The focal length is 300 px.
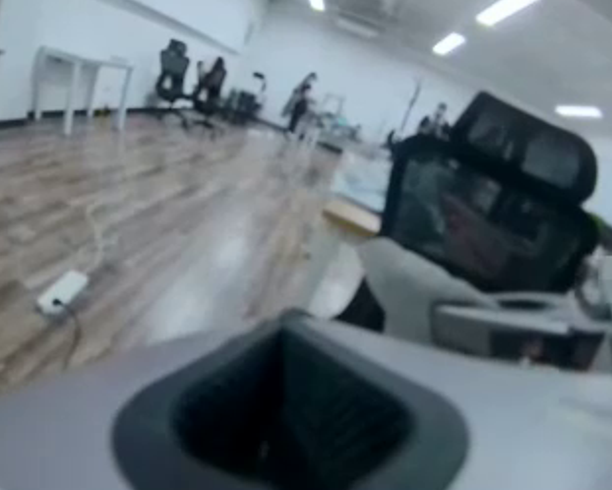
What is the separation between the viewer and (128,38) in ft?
8.263

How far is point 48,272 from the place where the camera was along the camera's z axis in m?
1.005

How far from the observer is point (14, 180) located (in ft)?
4.213

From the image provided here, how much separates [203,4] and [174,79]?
55.72 inches

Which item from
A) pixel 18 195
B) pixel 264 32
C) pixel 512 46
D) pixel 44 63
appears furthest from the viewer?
pixel 264 32

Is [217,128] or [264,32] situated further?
[264,32]

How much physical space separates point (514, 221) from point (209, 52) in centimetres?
536.3

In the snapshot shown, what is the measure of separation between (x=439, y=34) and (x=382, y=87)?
1.666 m

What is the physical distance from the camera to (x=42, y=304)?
0.867 m

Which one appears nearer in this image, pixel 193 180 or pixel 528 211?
pixel 528 211

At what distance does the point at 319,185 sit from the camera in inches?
141.17

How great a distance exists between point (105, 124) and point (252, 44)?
14.163ft

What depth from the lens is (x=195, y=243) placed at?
164.4 centimetres

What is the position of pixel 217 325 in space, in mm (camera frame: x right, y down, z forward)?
(-367, 352, 1237)

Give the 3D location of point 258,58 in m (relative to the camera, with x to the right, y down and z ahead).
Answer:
(-0.984, -4.014, 5.454)

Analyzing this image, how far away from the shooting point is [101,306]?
1036 mm

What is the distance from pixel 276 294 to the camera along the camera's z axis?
61.49 inches

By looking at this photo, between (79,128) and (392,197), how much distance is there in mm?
3076

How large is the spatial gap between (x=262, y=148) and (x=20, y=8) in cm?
342.5

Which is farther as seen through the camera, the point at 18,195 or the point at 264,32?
the point at 264,32

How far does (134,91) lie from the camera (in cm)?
315.4

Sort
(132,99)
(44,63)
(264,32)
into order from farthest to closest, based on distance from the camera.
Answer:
(264,32), (132,99), (44,63)

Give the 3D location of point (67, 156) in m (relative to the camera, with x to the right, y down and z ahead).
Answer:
(-1.827, -0.598, 1.775)
